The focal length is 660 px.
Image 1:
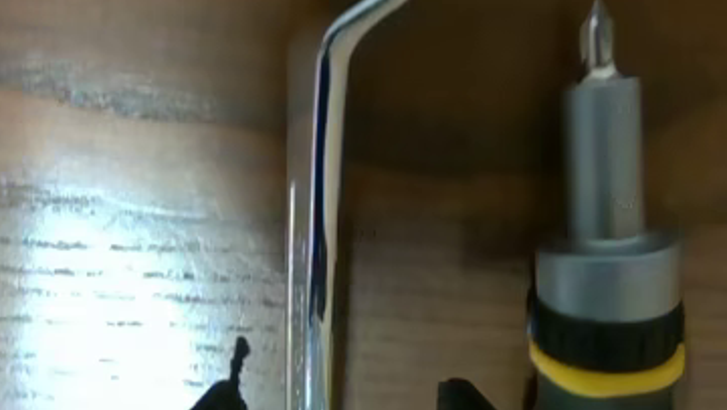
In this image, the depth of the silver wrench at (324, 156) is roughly 112 millimeters.
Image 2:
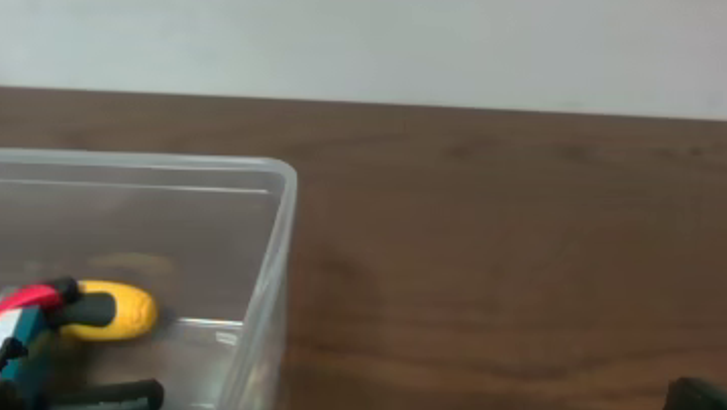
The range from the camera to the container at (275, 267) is 250 millimeters.
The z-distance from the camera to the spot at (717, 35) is 552 millimeters.
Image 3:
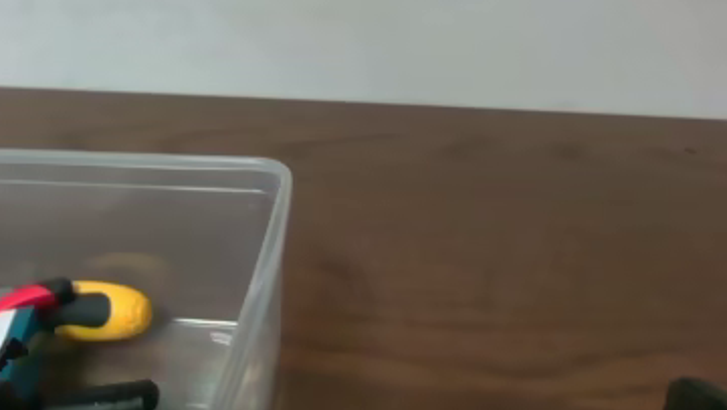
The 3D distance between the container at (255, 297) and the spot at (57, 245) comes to 158 millimeters.
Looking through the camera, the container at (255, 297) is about 238 millimeters away.
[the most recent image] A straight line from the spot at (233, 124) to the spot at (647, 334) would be 371 millimeters long.
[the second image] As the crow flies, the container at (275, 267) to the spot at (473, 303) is 161 millimeters.
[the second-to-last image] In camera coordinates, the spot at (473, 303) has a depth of 375 millimeters.
